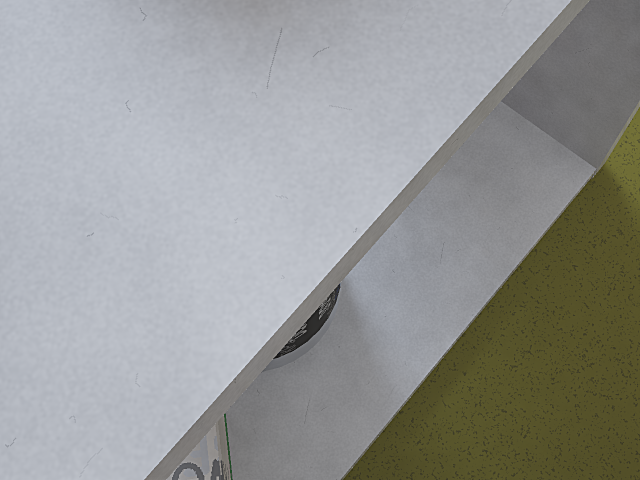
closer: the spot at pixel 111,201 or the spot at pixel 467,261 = The spot at pixel 111,201
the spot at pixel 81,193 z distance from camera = 0.125 metres
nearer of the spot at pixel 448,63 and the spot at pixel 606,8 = The spot at pixel 448,63
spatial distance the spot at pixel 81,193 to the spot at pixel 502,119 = 0.301 metres
